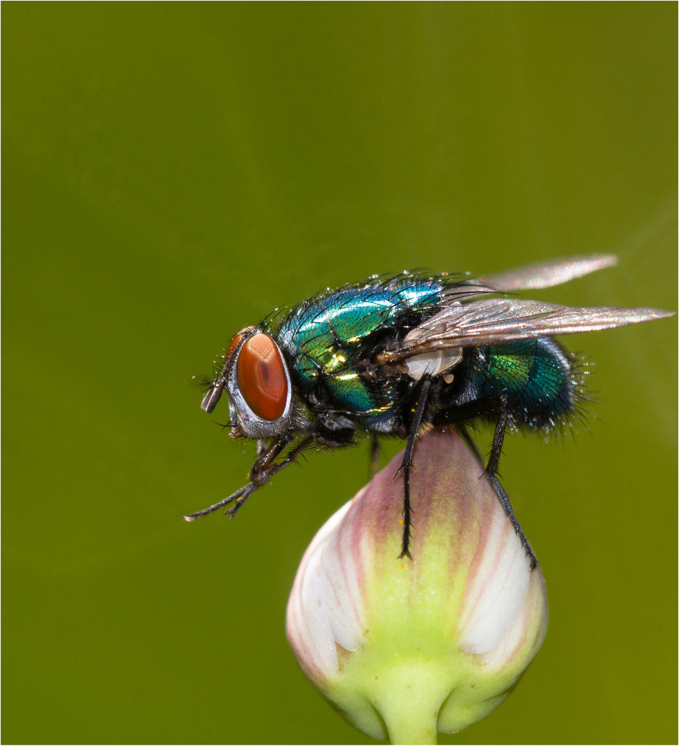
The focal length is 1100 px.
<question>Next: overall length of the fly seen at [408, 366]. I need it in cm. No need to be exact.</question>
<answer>1cm.</answer>
